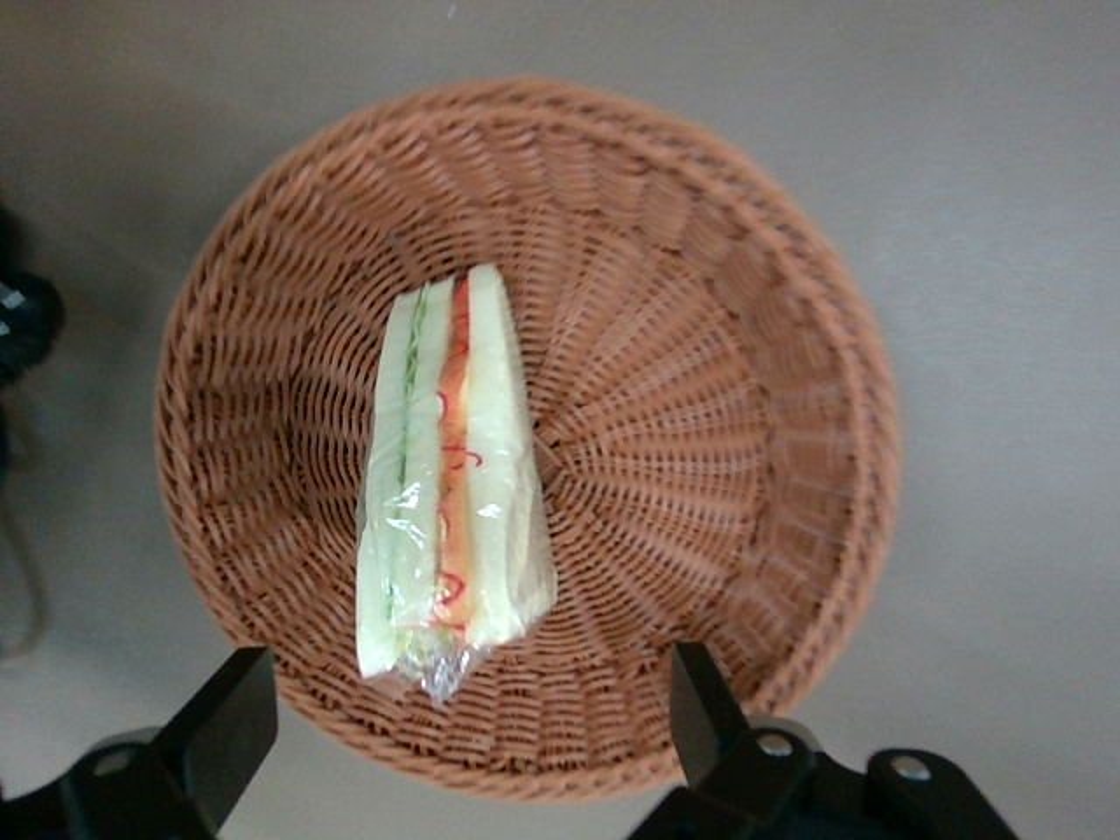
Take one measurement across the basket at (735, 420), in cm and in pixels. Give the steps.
Physical size ≈ 28.8 cm
Edge pixels: (217, 619), (835, 258)
Size in pixels = √((835 - 217)² + (619 - 258)²) = 716 px
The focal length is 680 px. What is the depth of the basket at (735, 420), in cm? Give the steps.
Distance = focal length × physical size / size in pixels = 680 × 28.8 / 716 = 27.4 cm
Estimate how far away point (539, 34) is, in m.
0.274
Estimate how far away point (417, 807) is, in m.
0.372
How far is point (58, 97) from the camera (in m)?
0.300
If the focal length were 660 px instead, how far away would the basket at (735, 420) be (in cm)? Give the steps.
Distance = focal length × physical size / size in pixels = 660 × 28.8 / 716 = 26.5 cm
